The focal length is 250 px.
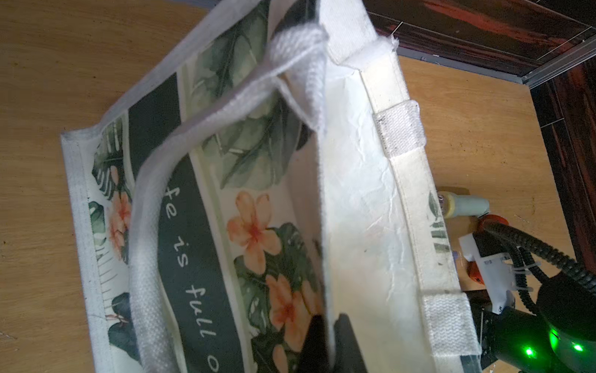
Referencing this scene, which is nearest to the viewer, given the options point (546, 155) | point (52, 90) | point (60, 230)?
point (60, 230)

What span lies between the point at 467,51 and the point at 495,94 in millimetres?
135

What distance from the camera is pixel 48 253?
280mm

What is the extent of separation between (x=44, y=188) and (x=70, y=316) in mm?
125

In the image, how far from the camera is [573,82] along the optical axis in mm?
591

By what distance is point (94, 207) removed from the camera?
28.3 centimetres

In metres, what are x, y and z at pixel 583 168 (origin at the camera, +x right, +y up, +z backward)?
(0.752, 0.046, -0.580)

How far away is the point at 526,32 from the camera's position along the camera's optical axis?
0.511 meters

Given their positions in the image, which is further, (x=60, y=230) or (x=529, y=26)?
(x=529, y=26)

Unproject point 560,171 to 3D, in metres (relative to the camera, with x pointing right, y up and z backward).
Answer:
(0.734, 0.038, -0.621)

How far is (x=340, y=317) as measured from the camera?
8.9cm

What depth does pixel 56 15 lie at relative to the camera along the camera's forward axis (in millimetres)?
332

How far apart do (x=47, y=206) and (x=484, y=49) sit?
32.71 inches

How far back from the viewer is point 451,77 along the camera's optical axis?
1.797ft

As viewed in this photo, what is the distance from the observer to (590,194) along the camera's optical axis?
56.8 centimetres

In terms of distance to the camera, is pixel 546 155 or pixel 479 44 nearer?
pixel 479 44

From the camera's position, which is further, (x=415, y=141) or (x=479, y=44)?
(x=479, y=44)

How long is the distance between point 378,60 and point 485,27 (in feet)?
1.858

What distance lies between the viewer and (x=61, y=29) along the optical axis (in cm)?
33.0

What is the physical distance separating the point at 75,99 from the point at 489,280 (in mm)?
526

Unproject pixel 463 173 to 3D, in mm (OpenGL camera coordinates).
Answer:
(350, 25, -493)

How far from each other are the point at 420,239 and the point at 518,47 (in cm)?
70.9

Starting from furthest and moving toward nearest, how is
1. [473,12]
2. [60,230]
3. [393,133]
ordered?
[473,12], [60,230], [393,133]
